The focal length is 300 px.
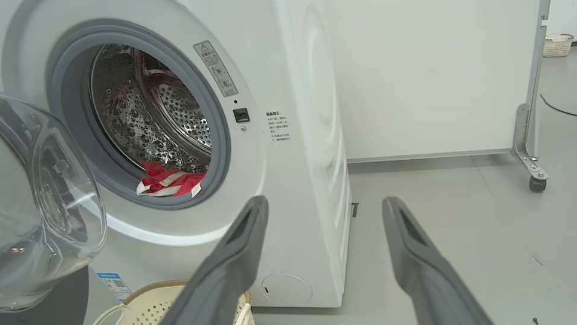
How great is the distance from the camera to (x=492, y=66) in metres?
0.83

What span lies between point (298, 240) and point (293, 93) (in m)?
0.26

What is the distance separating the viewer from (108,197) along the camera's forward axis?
1.971 ft

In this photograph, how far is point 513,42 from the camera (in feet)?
2.58

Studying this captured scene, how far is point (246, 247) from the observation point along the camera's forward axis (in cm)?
8.7

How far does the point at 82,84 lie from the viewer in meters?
0.55

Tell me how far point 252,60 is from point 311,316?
0.53m

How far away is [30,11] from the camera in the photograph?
0.45m

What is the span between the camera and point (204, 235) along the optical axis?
57.8cm

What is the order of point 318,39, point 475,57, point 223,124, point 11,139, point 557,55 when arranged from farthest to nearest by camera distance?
point 557,55
point 475,57
point 318,39
point 223,124
point 11,139

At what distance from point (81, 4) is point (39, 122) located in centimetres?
17.0

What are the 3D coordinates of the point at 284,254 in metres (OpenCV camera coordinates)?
(-0.009, 0.174, 0.543)

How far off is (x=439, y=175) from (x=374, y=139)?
0.901ft

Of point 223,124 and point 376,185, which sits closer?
point 223,124

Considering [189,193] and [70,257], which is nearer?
[70,257]

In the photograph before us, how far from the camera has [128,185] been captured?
1.935 feet

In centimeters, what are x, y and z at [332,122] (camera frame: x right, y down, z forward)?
(10.0, -9.1, 68.4)

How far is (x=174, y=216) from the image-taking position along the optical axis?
1.911 feet

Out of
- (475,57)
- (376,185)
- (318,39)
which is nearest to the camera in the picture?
(318,39)

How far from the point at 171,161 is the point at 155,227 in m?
0.15

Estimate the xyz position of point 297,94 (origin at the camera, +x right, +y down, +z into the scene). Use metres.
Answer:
(0.012, -0.092, 0.415)

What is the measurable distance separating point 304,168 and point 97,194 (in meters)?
0.31

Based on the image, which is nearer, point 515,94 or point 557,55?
point 515,94
